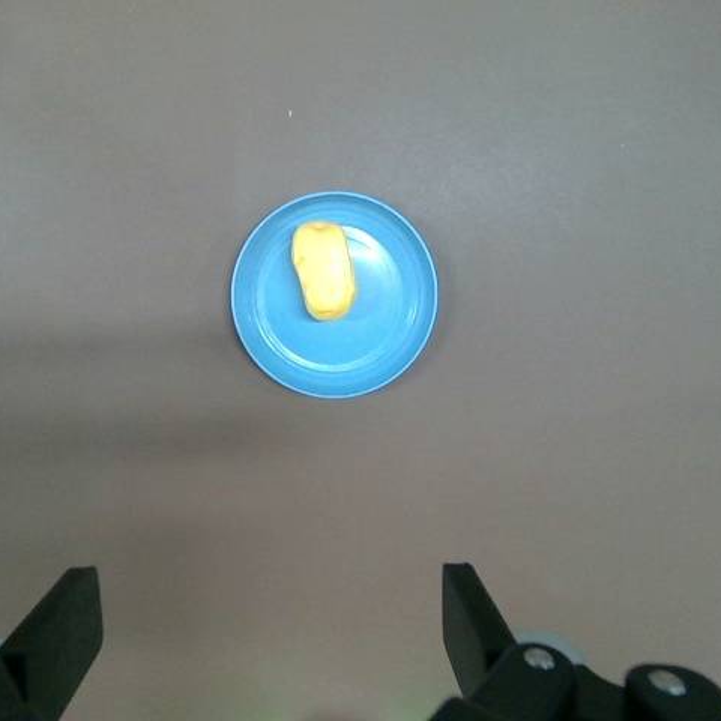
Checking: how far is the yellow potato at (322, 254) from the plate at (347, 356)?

The distance of the yellow potato at (322, 254) from the plate at (347, 356) is about 11.4 centimeters.

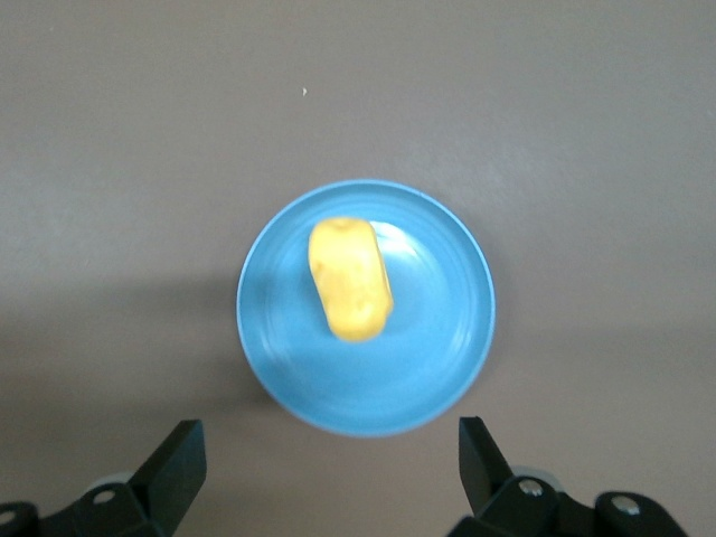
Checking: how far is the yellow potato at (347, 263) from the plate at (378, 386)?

The distance of the yellow potato at (347, 263) from the plate at (378, 386) is about 11.5 centimeters.

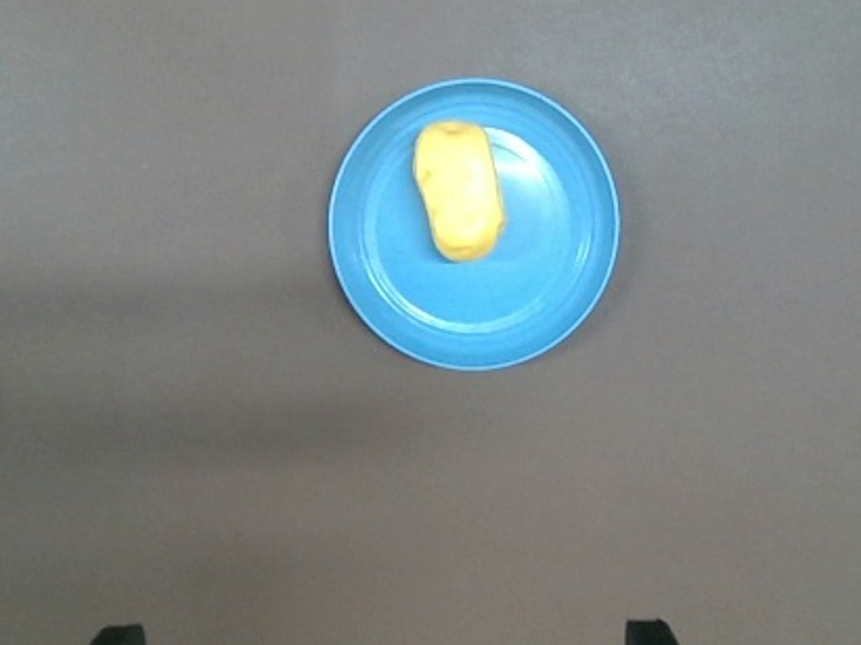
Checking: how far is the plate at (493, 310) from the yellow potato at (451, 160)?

The distance of the plate at (493, 310) from the yellow potato at (451, 160) is about 11.8 centimeters.

